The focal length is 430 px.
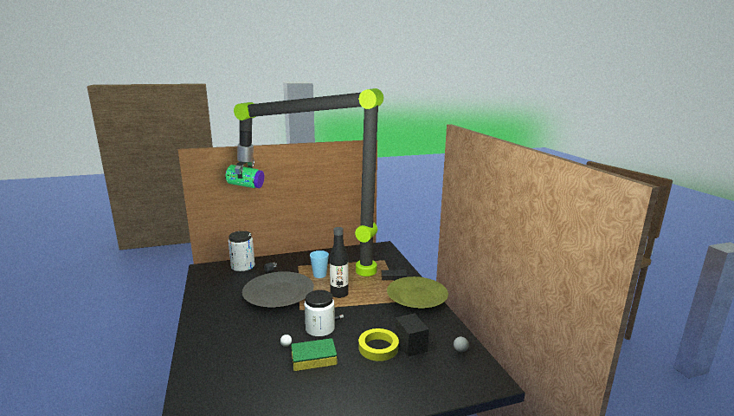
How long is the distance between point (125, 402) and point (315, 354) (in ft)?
3.939

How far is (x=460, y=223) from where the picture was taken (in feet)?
5.701

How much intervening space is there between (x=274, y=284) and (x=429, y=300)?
0.527 meters

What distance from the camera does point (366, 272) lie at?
5.049ft

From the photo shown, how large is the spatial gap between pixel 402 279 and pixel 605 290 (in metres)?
0.634

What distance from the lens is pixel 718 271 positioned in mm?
1783

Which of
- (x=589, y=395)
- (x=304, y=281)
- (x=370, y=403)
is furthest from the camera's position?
(x=304, y=281)

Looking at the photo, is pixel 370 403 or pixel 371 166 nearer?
pixel 370 403

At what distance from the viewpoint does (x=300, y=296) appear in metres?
1.391

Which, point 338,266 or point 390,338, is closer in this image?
point 390,338

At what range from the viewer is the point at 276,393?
39.63 inches

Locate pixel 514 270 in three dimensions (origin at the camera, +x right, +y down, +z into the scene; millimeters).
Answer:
(483, 205, 1413)

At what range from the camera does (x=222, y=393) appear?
100.8 centimetres

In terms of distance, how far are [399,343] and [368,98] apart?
2.407ft

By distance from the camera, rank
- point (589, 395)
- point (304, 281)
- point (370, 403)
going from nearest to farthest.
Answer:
1. point (370, 403)
2. point (589, 395)
3. point (304, 281)

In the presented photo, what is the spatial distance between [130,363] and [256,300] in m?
1.086

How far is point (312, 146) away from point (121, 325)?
1.467m

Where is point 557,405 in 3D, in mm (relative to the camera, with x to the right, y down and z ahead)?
(560, 578, 1268)

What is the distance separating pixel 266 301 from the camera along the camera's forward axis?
4.528 feet

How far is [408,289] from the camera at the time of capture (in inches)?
57.24

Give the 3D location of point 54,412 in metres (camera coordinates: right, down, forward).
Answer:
(-1.259, 0.824, 1.738)

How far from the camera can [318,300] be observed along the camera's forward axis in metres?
1.193
